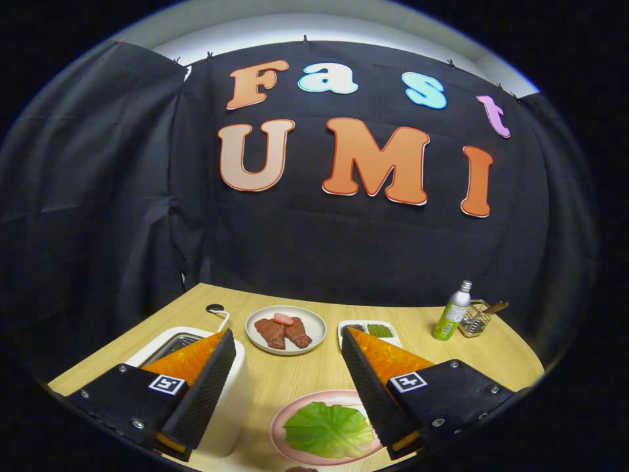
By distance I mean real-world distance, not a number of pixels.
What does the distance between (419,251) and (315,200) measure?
1.419 feet

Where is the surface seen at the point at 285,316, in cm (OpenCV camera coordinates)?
(-7.2, 24.3, 52.3)

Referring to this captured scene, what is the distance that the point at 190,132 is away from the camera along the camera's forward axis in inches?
29.29

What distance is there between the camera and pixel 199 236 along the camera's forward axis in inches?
33.98

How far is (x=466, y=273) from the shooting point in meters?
0.70

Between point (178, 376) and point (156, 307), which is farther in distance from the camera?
point (156, 307)

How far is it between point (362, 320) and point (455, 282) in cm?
45.5

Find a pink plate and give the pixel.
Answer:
(284, 419)

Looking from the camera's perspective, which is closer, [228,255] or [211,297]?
[211,297]

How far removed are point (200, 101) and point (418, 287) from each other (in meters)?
1.35

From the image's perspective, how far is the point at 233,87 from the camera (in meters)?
0.70

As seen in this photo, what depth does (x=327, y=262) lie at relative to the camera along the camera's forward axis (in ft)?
2.56

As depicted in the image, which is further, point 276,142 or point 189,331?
point 276,142

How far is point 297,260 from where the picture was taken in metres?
0.80

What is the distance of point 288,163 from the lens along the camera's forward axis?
733 millimetres

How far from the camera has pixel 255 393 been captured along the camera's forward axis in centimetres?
27.7

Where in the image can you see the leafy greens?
(328, 429)

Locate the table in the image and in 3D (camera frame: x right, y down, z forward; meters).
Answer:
(324, 371), at (0.030, 0.326, 0.370)

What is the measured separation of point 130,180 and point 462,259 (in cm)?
133.9

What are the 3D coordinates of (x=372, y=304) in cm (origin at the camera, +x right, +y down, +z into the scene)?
(23.3, 30.2, 78.3)
